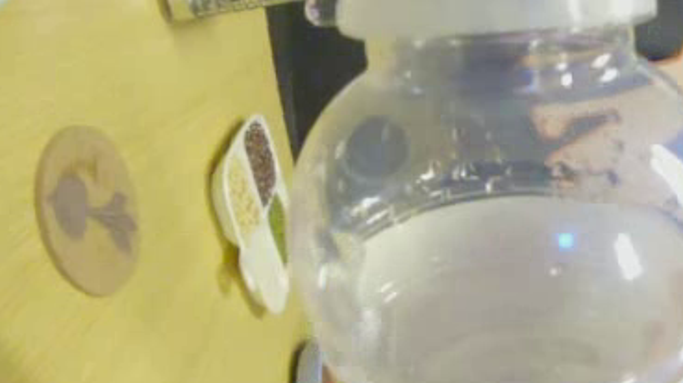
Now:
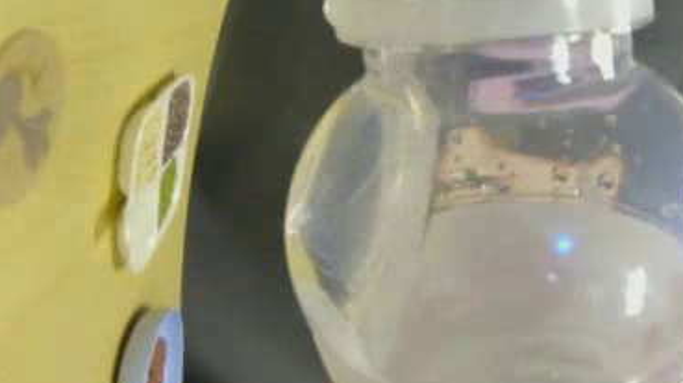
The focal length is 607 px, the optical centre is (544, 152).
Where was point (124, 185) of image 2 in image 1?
[232, 237]
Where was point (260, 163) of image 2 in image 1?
hidden
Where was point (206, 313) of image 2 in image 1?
hidden
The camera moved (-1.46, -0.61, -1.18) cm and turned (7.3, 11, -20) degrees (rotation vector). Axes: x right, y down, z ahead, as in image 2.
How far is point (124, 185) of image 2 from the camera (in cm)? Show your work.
Same point in image 1: (232, 237)
Lens distortion: too large to triangulate
Depth by eye ≈ 31.8 cm
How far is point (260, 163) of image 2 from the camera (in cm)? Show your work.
Same point in image 1: hidden, so can't triangulate
Depth by eye ≈ 75.4 cm
